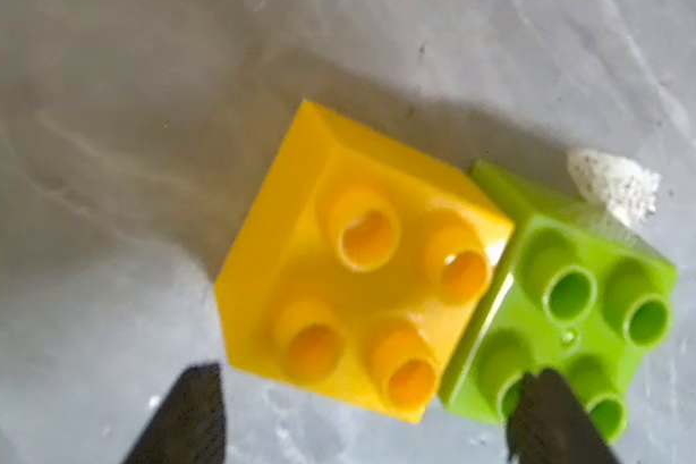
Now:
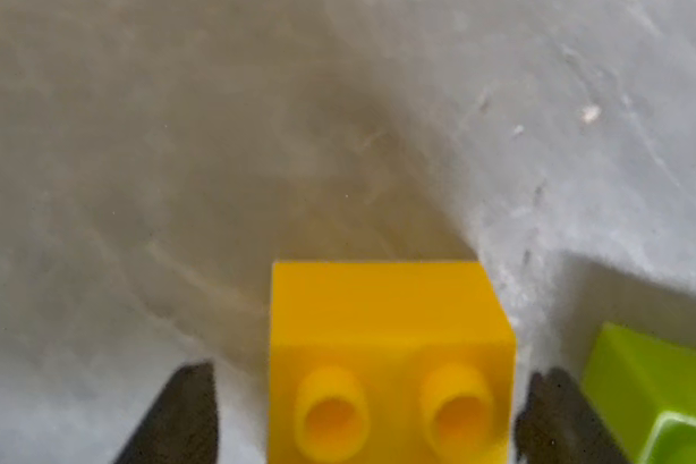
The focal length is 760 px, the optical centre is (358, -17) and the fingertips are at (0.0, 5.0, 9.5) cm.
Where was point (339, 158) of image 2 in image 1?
[234, 19]
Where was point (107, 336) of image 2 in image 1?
out of view
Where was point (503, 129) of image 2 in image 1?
out of view
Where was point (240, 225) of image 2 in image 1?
[134, 90]
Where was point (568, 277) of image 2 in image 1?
[447, 128]
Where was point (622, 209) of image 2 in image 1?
[494, 65]
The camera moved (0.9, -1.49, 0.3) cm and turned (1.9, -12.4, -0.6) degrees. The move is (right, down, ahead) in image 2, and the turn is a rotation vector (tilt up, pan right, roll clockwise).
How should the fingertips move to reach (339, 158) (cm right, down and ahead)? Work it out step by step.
In image 1: (234, 19)
Lens distortion: small, but non-square pixels can throw off triangulation
Depth by eye ≈ 11.1 cm
Right of the camera ≈ -0.3 cm
Down from the camera ≈ 2.4 cm
Offset = (right, down, depth) - fingertips = (-0.3, 2.4, 11.1) - (0.0, 5.0, 9.5) = (-0.3, -2.6, 1.6) cm
If I closed now, would that point be between the fingertips? no
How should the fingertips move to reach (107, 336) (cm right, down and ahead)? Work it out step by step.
In image 1: out of view, so can't triangulate
Depth by eye ≈ 11.2 cm
Right of the camera ≈ -3.7 cm
Down from the camera ≈ 4.9 cm
Offset = (right, down, depth) - fingertips = (-3.7, 4.9, 11.2) - (0.0, 5.0, 9.5) = (-3.7, -0.1, 1.7) cm
If I closed now, would that point be between the fingertips? no
